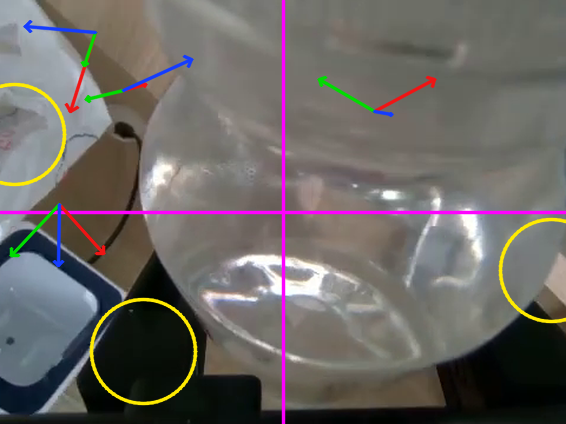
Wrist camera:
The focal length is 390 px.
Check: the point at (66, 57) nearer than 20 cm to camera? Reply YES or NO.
NO
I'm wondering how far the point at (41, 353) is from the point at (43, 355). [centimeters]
around 0.1 cm
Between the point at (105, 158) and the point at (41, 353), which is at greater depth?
the point at (105, 158)
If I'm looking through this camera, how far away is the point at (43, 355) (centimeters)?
around 24.6 cm
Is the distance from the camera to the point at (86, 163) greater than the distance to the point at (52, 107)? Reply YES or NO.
YES
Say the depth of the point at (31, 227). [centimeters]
around 28.2 cm
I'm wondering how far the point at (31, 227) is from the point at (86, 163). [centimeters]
around 14.0 cm
